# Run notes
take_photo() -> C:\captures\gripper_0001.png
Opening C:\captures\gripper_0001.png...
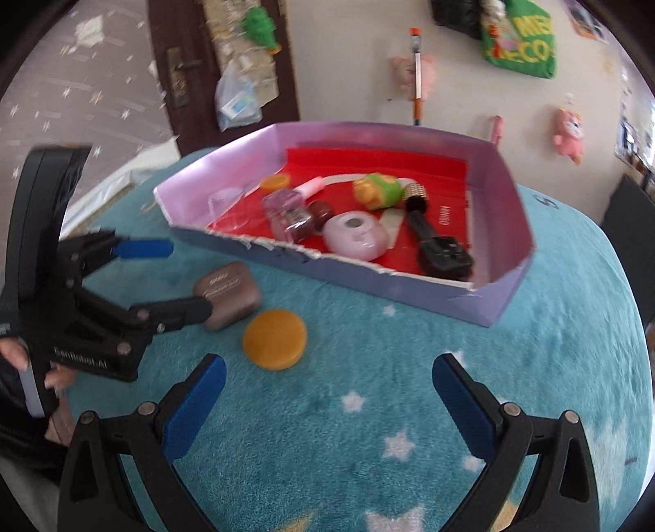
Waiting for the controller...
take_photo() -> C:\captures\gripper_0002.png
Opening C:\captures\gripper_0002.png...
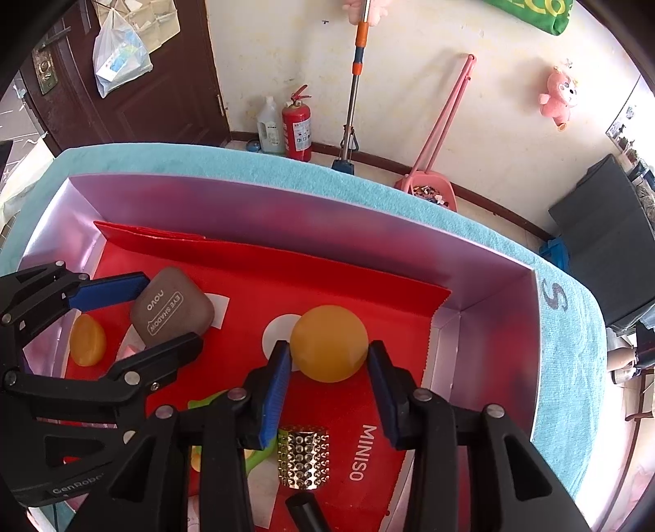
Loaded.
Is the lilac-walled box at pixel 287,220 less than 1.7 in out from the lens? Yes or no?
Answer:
No.
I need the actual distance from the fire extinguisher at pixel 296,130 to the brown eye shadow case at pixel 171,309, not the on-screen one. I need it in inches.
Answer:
About 41.8 in.
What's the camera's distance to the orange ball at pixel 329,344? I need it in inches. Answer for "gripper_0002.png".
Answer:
About 4.5 in.
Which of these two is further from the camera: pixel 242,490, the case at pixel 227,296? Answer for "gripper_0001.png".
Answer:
The case at pixel 227,296.
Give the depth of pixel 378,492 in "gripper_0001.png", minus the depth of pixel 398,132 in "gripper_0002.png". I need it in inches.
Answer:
-32.7 in.
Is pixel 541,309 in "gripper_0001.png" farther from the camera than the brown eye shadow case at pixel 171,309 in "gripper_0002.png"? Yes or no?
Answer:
Yes.
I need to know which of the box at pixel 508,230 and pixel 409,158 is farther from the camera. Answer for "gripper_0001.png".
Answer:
Pixel 409,158.
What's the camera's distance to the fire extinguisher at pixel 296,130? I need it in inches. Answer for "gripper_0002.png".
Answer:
About 36.8 in.
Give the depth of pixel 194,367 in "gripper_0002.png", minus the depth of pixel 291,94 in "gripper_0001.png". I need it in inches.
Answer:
-37.3 in.
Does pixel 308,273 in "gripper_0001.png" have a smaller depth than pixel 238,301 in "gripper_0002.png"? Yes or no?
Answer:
No.
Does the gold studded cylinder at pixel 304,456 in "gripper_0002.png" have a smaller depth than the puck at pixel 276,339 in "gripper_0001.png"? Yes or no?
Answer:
Yes.
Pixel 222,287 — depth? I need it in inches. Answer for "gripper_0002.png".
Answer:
About 5.5 in.
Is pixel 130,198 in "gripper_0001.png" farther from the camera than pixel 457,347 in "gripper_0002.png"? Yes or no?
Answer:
Yes.
